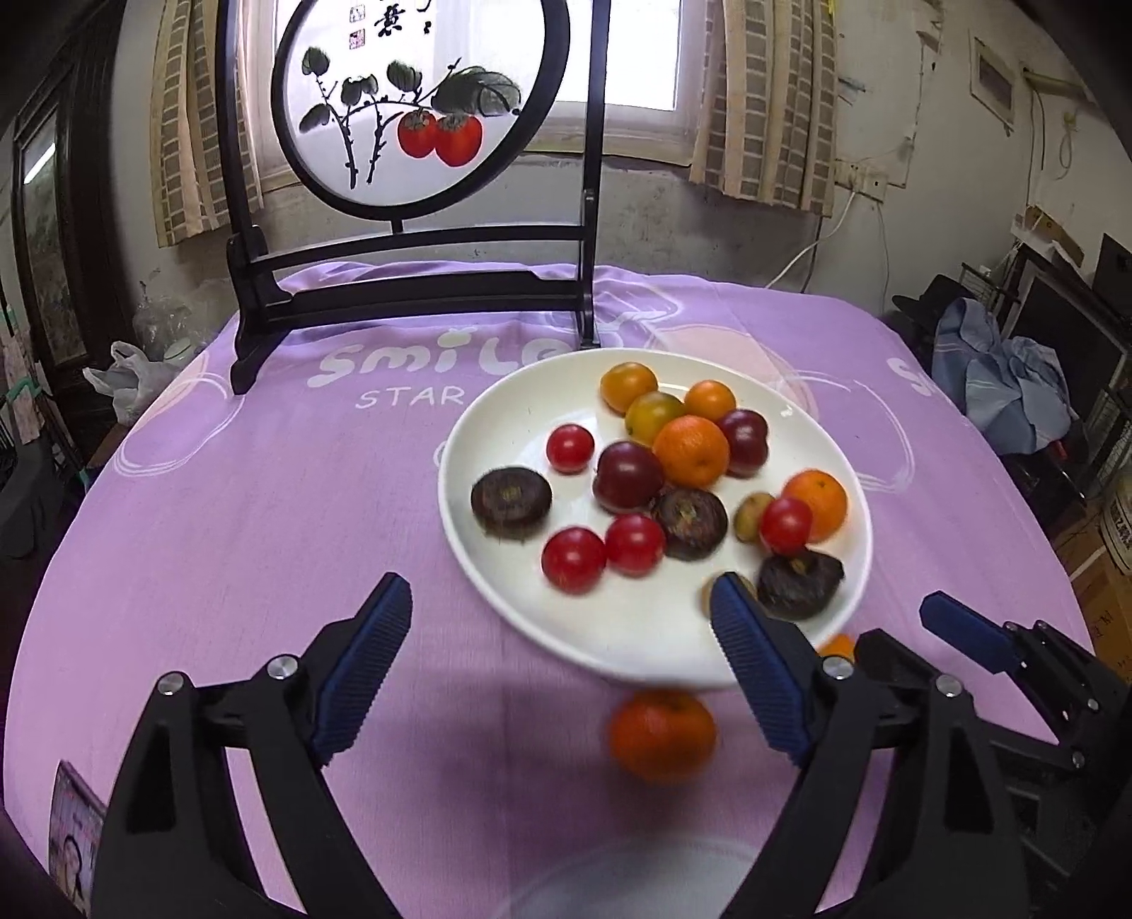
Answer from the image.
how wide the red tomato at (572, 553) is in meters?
0.029 m
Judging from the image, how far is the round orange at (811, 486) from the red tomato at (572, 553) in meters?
0.144 m
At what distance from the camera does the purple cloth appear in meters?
0.227 m
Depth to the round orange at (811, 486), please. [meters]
0.220 m
